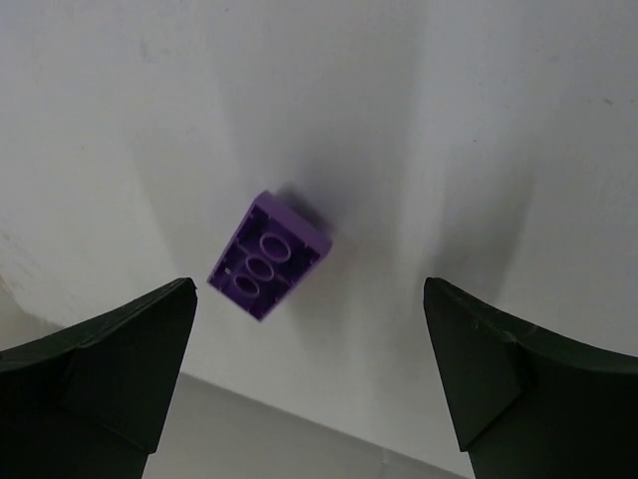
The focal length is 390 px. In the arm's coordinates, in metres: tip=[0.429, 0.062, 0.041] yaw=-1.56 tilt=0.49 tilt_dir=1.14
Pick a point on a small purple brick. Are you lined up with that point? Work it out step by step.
Small purple brick: at (275, 246)
Where the gripper would land: (331, 252)
Error right in the picture: about -0.014 m
Error up in the picture: about 0.013 m
Picture right, in the arm's axes = (cos(yaw), sin(yaw)) = (cos(-1.56), sin(-1.56)) = (0.011, -1.000)
Picture up, in the arm's axes = (-sin(yaw), cos(yaw)) = (1.000, 0.011)
Move = error right * picture right + error up * picture up = -0.014 * (0.011, -1.000) + 0.013 * (1.000, 0.011) = (0.013, 0.014) m
Goal = tip + move = (0.429, 0.062) + (0.013, 0.014) = (0.442, 0.076) m
Length of the move = sqrt(0.013^2 + 0.014^2) = 0.019 m
Lined up (within 0.02 m)? 0.019 < 0.02, so yes
